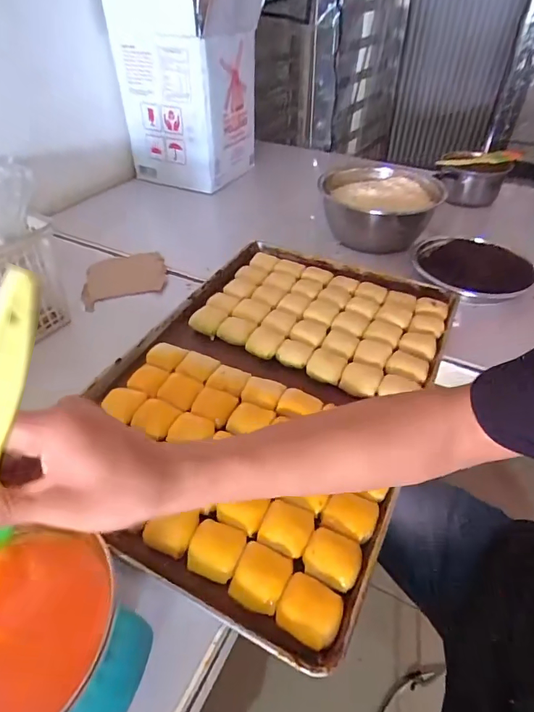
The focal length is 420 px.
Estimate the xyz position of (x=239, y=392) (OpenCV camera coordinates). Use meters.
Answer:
(-0.036, 0.047, 0.545)

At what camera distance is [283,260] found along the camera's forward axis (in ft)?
2.581

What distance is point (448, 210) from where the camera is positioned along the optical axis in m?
1.050

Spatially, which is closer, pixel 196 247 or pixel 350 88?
pixel 196 247

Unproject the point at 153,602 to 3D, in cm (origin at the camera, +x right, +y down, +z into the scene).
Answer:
(-9.9, 21.5, 36.6)

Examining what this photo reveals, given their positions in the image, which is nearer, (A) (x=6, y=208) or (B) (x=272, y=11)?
(A) (x=6, y=208)

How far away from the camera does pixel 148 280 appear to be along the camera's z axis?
2.558 feet

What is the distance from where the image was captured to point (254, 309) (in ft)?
2.203

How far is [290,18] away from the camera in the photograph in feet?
3.764

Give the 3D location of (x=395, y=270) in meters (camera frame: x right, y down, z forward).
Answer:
(0.259, -0.171, 0.849)

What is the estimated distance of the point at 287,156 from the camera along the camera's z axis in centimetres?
133.6

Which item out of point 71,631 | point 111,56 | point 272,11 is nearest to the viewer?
point 71,631

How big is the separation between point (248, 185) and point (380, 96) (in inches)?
48.01

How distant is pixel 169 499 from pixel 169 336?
39.6 centimetres

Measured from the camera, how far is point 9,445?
0.229m

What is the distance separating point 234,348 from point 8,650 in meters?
0.416

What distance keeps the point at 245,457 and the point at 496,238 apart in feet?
3.734

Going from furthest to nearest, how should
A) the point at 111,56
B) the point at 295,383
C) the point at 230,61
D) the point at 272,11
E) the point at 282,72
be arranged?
1. the point at 282,72
2. the point at 272,11
3. the point at 230,61
4. the point at 111,56
5. the point at 295,383

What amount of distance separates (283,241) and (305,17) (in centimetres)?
58.9

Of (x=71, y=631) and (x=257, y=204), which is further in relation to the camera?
(x=257, y=204)

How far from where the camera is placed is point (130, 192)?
1099 millimetres

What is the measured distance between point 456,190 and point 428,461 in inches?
35.37

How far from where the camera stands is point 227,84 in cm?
90.3
